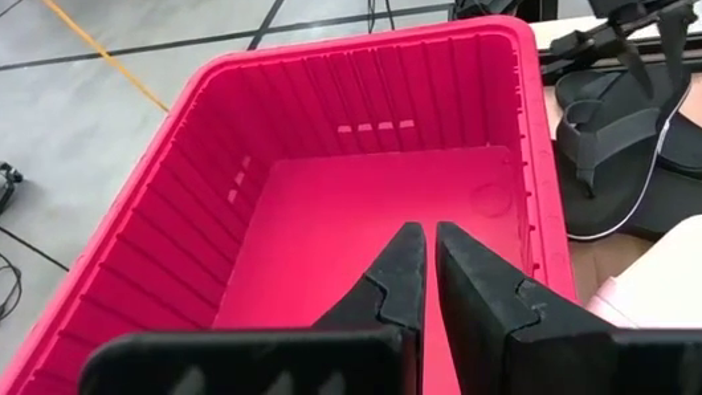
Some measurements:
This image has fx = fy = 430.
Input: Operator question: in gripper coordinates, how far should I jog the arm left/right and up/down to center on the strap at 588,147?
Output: 20.1 centimetres right / 8.5 centimetres down
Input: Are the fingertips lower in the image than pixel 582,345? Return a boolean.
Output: False
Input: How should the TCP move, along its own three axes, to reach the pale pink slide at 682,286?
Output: 27.6 centimetres right / 20.0 centimetres down / 25.1 centimetres forward
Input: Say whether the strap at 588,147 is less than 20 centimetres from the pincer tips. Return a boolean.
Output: False
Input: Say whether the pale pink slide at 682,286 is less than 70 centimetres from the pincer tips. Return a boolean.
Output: True
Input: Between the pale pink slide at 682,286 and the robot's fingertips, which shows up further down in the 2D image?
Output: The pale pink slide at 682,286
